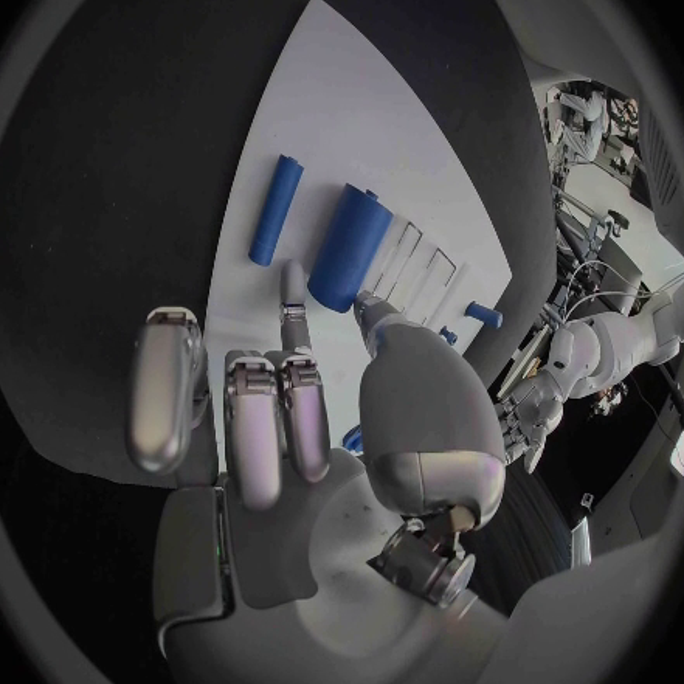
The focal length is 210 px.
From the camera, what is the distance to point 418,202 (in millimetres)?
143

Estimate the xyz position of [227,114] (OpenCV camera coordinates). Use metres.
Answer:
(-0.059, -0.095, 0.072)

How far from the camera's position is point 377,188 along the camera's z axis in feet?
0.412

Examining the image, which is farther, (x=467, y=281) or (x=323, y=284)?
(x=467, y=281)

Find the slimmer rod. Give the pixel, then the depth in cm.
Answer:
[273, 211], 9.7 cm

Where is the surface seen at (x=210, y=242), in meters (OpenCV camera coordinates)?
(-0.080, -0.048, 0.105)

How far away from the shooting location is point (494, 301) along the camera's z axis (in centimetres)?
28.7

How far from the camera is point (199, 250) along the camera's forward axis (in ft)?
0.340

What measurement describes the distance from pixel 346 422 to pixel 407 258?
19.9 cm

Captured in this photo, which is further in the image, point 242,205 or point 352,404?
point 352,404

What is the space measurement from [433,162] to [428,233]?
5.0cm

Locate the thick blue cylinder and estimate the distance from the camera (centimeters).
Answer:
[346, 247], 11.1 centimeters

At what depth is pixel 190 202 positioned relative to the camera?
87 millimetres

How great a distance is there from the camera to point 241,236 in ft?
0.354

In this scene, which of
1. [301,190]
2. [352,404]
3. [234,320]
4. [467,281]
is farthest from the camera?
[352,404]

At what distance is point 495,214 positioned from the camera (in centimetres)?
19.0

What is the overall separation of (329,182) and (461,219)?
0.137 meters

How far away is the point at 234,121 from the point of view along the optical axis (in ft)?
0.248
